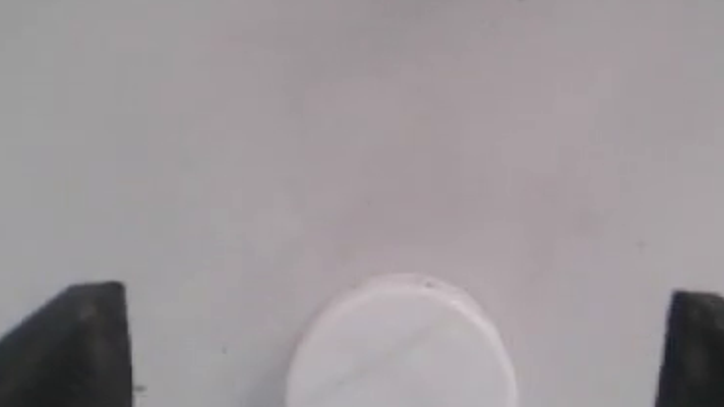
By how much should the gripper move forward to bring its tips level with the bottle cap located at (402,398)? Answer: 3.3 centimetres
